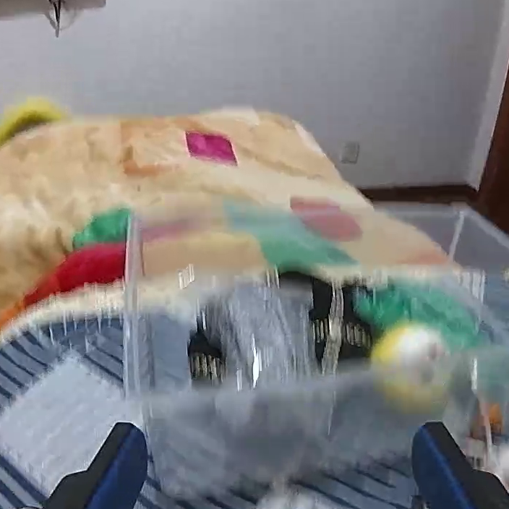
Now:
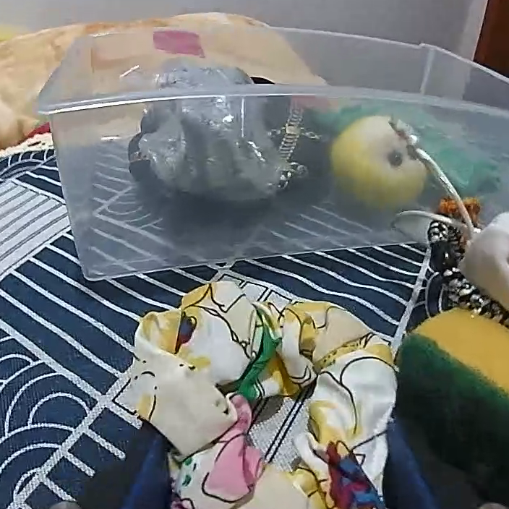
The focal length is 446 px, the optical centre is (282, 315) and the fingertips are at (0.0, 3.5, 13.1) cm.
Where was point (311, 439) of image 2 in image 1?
out of view
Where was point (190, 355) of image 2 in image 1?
out of view
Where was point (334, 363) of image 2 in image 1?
out of view
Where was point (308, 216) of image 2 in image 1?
[349, 424]
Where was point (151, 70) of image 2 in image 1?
[207, 276]
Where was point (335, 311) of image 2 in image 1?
out of view
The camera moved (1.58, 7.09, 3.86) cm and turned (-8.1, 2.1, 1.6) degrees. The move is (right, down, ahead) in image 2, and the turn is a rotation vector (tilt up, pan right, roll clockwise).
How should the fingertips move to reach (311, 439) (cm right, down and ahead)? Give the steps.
In image 1: out of view, so can't triangulate
Estimated depth ≈ 11.4 cm
Right of the camera = (x - centre x) * depth / focal length = (311 - 282) * 11.4 / 446 = 0.7 cm
Down from the camera = (y - centre y) * depth / focal length = (439 - 315) * 11.4 / 446 = 3.2 cm
From the fingertips = (right, down, depth) - fingertips = (0.7, 3.2, 11.4) - (0.0, 3.5, 13.1) = (0.7, -0.3, -1.7) cm
Between the fingers? yes
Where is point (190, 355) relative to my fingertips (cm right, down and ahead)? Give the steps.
In image 1: out of view, so can't triangulate
Estimated depth ≈ 11.8 cm
Right of the camera = (x - centre x) * depth / focal length = (190 - 282) * 11.8 / 446 = -2.4 cm
Down from the camera = (y - centre y) * depth / focal length = (355 - 315) * 11.8 / 446 = 1.1 cm
From the fingertips = (right, down, depth) - fingertips = (-2.4, 1.1, 11.8) - (0.0, 3.5, 13.1) = (-2.4, -2.4, -1.3) cm
Between the fingers? no
